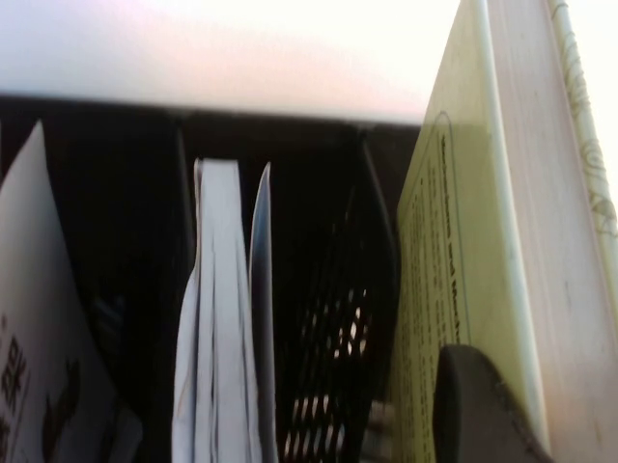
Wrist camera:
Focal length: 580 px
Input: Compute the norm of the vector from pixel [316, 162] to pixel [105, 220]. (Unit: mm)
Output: 103mm
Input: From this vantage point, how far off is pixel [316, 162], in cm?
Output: 27.2cm
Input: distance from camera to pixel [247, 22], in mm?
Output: 229mm
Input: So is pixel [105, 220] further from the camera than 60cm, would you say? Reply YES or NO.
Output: NO
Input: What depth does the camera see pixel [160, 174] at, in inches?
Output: 10.3in
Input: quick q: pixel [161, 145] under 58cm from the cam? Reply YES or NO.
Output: YES
